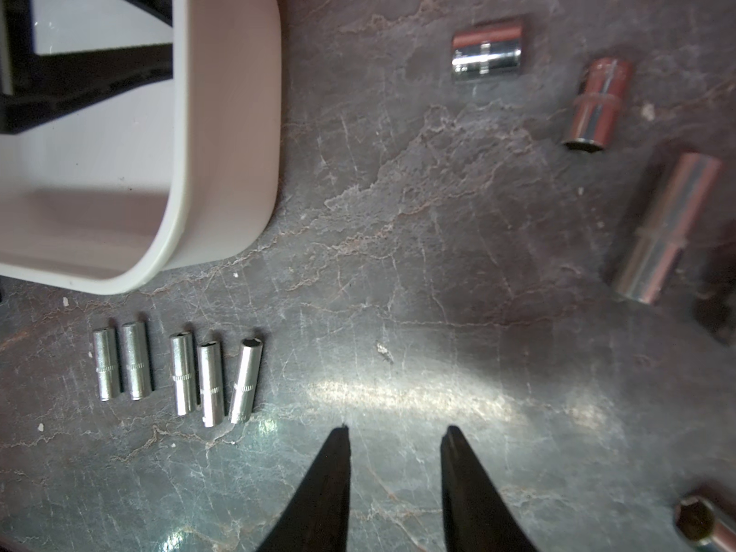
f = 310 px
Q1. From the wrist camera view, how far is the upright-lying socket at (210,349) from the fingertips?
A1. Distance from the claw tips to the upright-lying socket at (210,349) is estimated at 13.9 cm.

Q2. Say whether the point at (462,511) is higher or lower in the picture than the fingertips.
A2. In the picture, the point at (462,511) appears lower than the fingertips.

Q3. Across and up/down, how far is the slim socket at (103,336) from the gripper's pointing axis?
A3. Aligning the claw with the slim socket at (103,336) in the gripper's own frame takes 19.9 cm left and 4.5 cm down.

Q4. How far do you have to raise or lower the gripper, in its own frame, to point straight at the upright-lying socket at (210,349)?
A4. The up/down move of the end effector in its own frame that lines it up with the upright-lying socket at (210,349) is 3.3 cm down.

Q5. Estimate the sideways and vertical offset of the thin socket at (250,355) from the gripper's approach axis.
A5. Aligning the claw with the thin socket at (250,355) in the gripper's frame takes 7.9 cm left and 2.8 cm down.

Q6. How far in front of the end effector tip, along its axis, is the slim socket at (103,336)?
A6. In the gripper's forward direction, the gap from the tips to the slim socket at (103,336) measures 10.7 cm.

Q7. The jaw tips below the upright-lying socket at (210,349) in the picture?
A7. Yes.

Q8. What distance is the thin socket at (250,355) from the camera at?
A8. The camera is separated from the thin socket at (250,355) by 17.2 cm.

